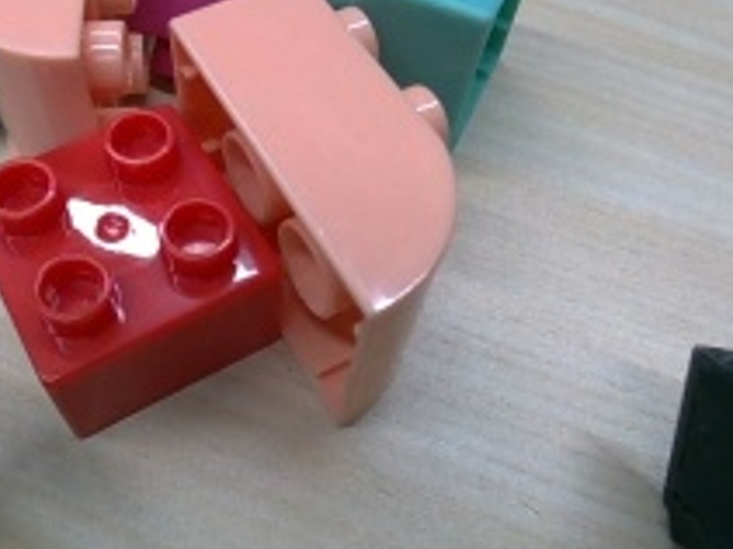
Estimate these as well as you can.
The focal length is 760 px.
What depth does the camera see the point at (x=706, y=116) at, in mm? Answer in JSON.
Answer:
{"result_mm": 141}
What's the depth of the point at (x=651, y=467) in this frame, in mm? Answer in JSON.
Answer:
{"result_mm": 105}
Report the depth value at the point at (x=175, y=119). (Unit: mm) Answer in JSON.
Answer:
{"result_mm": 99}
What's the as-the-crow-flies distance from the point at (x=651, y=467) to the point at (x=432, y=439), in mm? Answer in JSON.
Answer:
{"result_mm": 29}
Judging from the image, how far is the point at (x=290, y=474) from the point at (x=706, y=116), in mm? Answer in JSON.
Answer:
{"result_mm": 95}
Taking 200 mm as the threshold, is the point at (x=432, y=439) beyond it from the camera? Answer in JSON.
Answer:
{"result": false}
